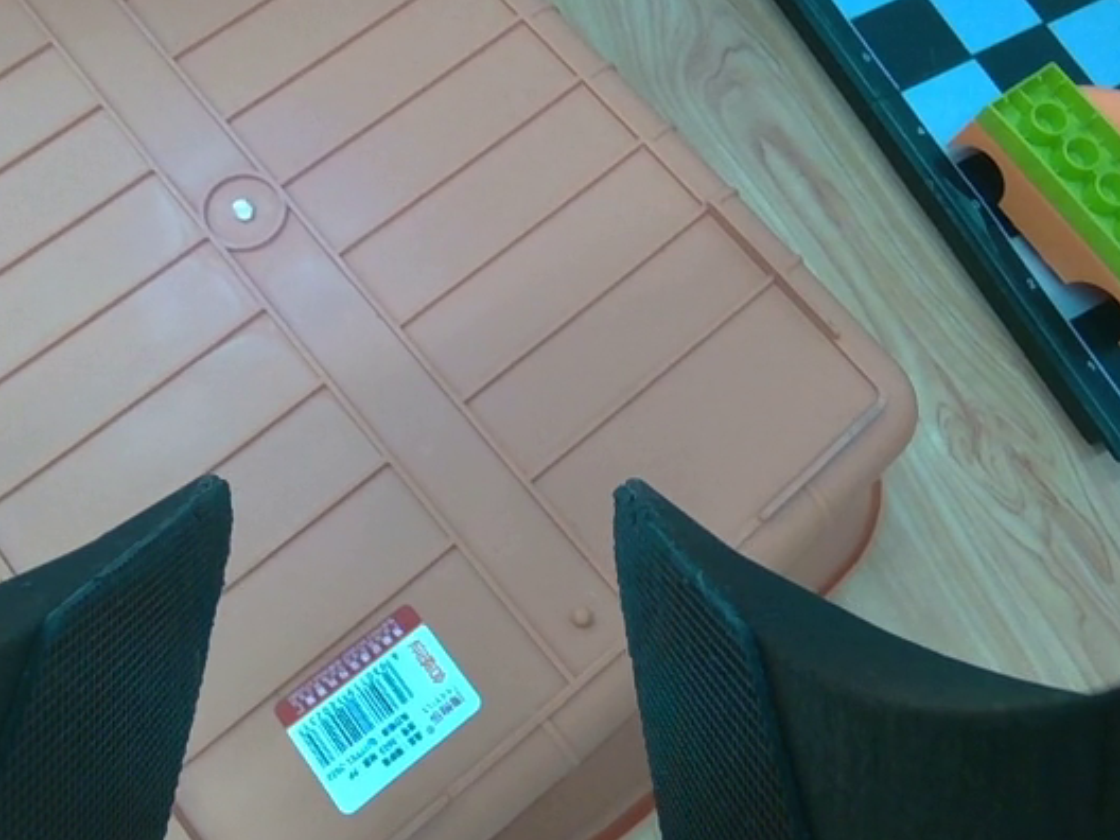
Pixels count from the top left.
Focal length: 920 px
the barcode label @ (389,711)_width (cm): 4.0
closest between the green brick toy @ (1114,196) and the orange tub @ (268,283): orange tub
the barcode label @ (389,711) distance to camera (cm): 20.7
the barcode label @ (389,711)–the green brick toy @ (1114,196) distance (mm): 301
